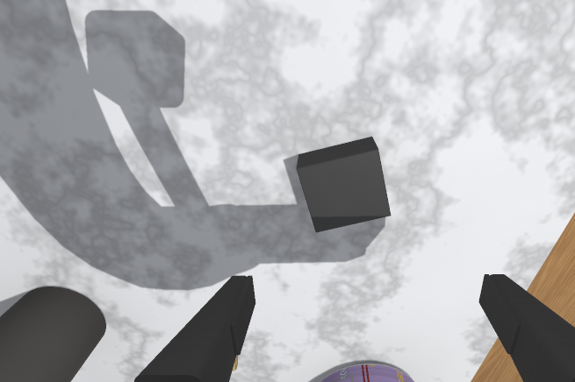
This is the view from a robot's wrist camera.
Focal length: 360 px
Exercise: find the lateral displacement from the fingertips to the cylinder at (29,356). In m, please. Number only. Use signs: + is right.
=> -0.168
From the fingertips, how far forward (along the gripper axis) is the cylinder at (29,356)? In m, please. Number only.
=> 0.029
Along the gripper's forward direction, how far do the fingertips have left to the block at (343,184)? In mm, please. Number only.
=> 58
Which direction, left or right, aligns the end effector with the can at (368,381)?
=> right
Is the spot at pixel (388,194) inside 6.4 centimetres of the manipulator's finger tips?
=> no
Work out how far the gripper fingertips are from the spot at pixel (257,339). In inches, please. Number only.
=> 5.9
